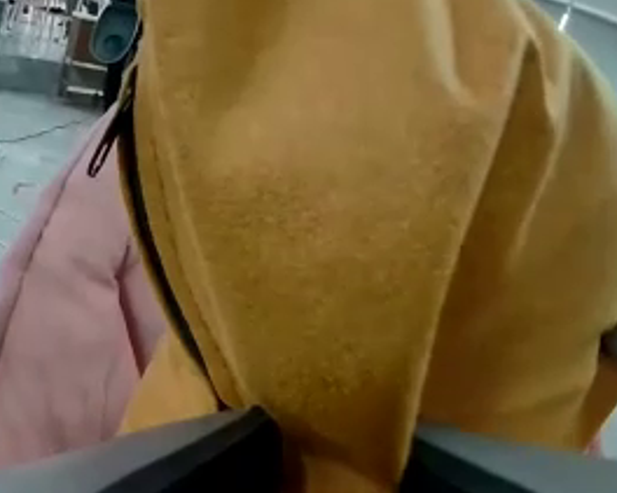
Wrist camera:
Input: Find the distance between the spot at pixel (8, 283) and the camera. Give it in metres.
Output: 0.222 metres
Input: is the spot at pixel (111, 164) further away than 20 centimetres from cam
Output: yes
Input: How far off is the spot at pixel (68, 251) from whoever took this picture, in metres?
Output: 0.251 metres
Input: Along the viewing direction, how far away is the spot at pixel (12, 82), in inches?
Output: 97.0 inches
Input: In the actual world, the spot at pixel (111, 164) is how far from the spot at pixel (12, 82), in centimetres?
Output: 359.9 centimetres
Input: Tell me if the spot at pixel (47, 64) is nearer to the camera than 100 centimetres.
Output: no
